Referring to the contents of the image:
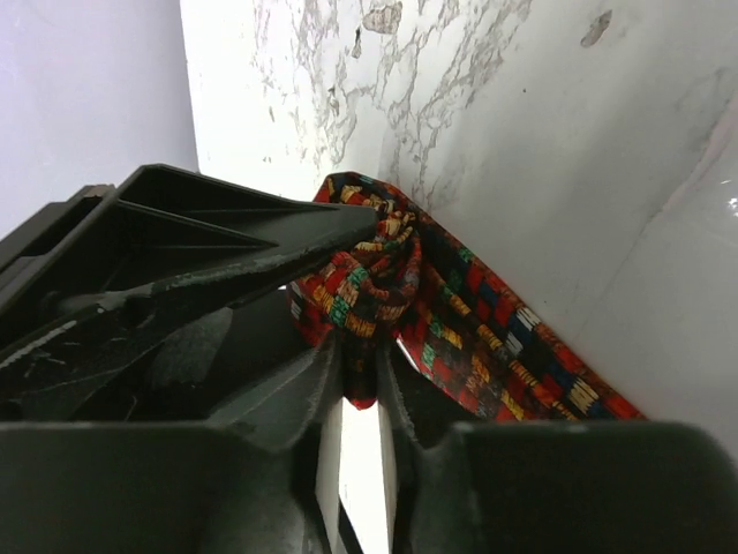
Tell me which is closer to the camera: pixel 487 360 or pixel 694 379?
pixel 694 379

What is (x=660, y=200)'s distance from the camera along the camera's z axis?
0.083 m

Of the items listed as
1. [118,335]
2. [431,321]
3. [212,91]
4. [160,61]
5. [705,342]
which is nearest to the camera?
[705,342]

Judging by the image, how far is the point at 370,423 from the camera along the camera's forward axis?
238mm

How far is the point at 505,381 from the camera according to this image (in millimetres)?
125

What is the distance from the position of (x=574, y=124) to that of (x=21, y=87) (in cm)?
67.6

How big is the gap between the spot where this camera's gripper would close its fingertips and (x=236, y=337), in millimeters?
46

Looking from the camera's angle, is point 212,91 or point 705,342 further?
point 212,91

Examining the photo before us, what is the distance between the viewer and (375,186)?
0.159 metres

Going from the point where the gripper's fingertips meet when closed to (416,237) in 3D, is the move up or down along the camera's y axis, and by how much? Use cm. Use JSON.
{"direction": "up", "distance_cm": 3.4}

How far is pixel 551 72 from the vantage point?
0.098m

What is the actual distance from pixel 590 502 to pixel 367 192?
13.8 centimetres

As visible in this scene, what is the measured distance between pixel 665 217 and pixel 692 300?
0.052ft

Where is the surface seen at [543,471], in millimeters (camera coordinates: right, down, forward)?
(13, 14, 32)

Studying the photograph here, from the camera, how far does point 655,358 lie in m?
0.090

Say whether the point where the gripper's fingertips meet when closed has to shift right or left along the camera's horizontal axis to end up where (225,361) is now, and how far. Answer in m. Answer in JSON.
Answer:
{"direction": "left", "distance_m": 0.046}

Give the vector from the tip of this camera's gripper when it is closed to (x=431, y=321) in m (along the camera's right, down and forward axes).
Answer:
(0.023, -0.006, 0.001)

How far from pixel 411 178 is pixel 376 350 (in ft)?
0.205

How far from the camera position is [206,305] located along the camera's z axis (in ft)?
0.398

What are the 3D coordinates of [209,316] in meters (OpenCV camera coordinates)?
(-0.059, 0.015, 0.169)

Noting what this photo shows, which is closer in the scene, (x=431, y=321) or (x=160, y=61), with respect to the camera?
(x=431, y=321)

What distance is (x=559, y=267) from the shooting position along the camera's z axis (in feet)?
0.350

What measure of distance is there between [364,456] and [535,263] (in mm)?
183

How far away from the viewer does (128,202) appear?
0.132 meters

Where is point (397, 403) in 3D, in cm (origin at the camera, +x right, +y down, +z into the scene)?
(0.6, 2.5, 8.8)

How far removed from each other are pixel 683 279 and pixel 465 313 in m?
0.062

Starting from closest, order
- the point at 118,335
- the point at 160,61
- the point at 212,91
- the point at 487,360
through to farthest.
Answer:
1. the point at 118,335
2. the point at 487,360
3. the point at 212,91
4. the point at 160,61
